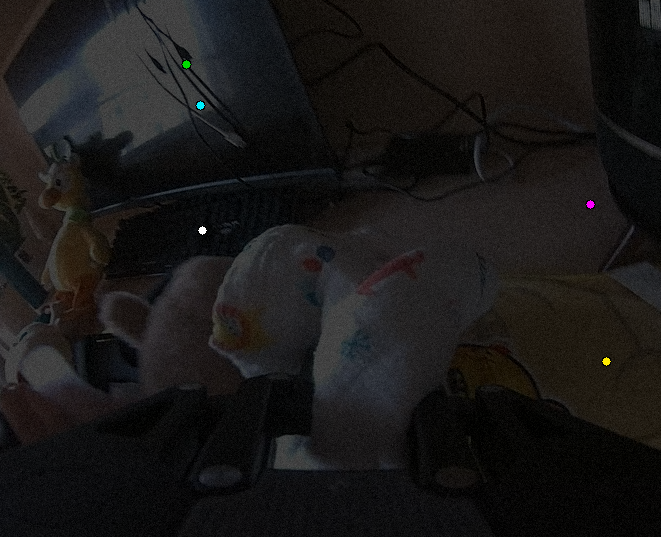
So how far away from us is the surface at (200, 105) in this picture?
It's roughly 44.4cm from the lens.
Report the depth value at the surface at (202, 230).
Around 57.5cm.
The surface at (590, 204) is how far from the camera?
Roughly 36.7cm from the viewpoint.
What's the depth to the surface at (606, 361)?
Estimated at 25.8cm.
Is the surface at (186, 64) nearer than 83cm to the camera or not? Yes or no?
yes
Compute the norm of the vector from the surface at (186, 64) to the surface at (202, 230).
It's about 24.9cm.
